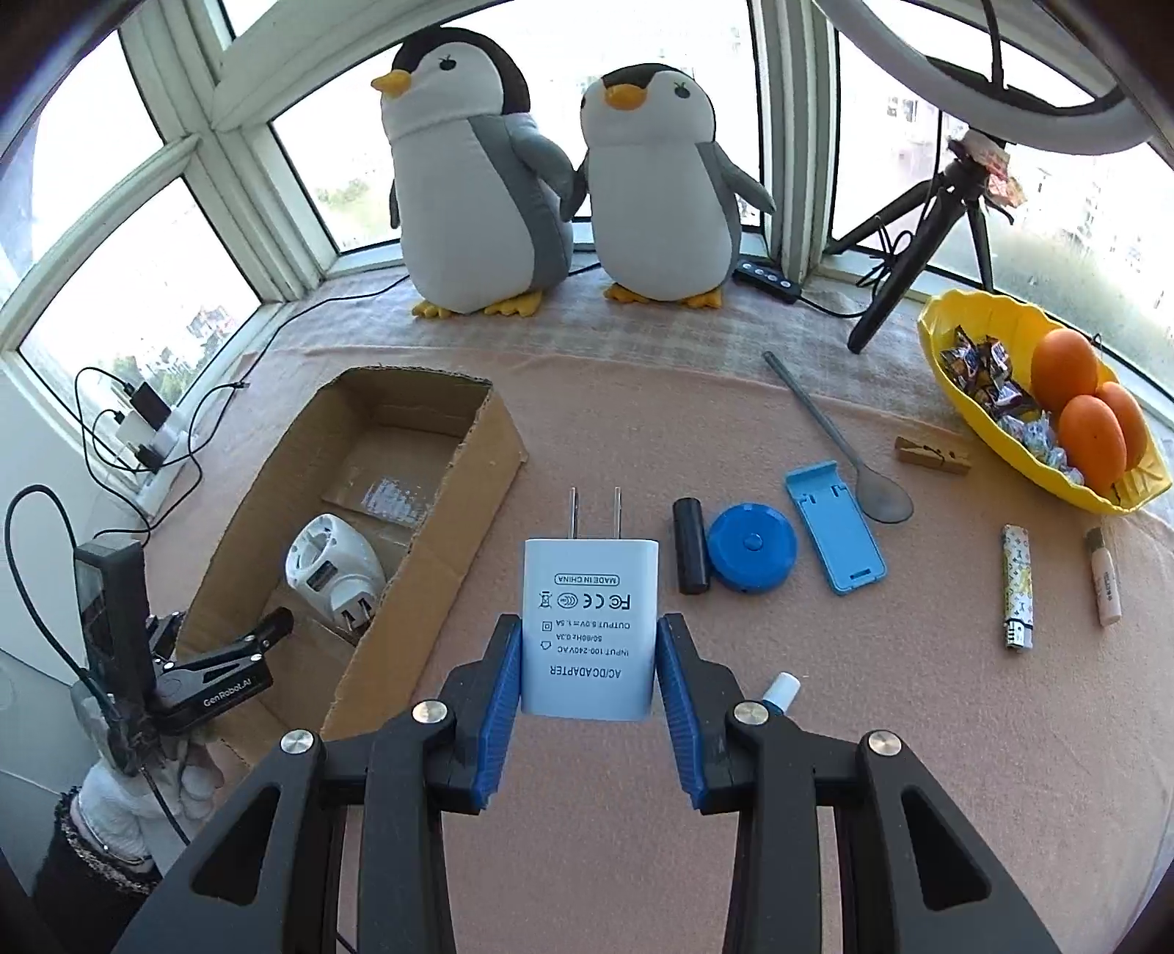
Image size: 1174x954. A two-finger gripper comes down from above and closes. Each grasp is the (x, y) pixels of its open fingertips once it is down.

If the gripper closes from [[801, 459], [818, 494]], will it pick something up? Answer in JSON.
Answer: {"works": true}

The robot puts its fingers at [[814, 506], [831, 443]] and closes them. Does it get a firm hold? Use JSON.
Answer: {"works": false, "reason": "slips"}

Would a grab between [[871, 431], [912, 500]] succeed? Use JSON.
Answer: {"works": false, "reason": "slips"}

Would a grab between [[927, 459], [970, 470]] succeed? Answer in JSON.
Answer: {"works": false, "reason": "finger_hits_object"}

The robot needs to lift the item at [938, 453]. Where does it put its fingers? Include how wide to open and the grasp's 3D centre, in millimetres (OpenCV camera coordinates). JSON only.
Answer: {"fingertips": [[934, 437], [940, 478]], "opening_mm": 35, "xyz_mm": [238, -35, 241]}

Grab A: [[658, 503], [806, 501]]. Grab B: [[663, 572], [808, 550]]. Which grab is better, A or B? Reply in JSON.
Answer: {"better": "B", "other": "slips"}

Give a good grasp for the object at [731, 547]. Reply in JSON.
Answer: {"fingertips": [[731, 495], [738, 614]]}

